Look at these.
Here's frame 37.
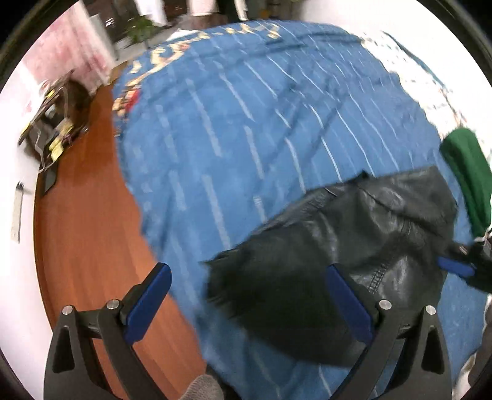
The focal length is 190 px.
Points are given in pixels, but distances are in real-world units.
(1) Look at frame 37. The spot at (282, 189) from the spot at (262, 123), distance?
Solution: 0.115 meters
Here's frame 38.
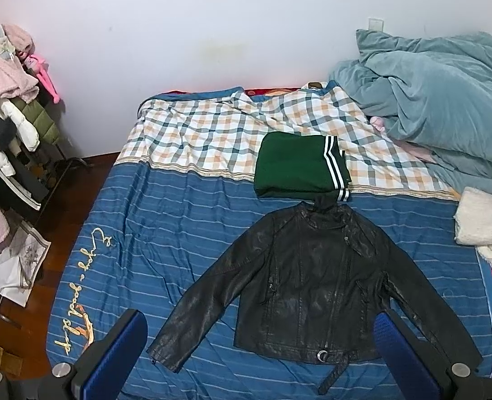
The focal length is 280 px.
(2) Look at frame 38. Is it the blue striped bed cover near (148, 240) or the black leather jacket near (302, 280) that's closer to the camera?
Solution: the black leather jacket
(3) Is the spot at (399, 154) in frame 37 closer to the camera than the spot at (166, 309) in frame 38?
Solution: yes
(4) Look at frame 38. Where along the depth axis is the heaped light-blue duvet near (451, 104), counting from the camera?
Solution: 0.607 meters
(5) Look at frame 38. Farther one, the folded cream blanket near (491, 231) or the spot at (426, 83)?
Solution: the spot at (426, 83)
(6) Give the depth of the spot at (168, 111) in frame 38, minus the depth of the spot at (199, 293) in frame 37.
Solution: 0.934 meters
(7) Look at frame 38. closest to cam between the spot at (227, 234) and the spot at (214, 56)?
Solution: the spot at (227, 234)
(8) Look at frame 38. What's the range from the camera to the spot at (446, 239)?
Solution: 0.614 meters
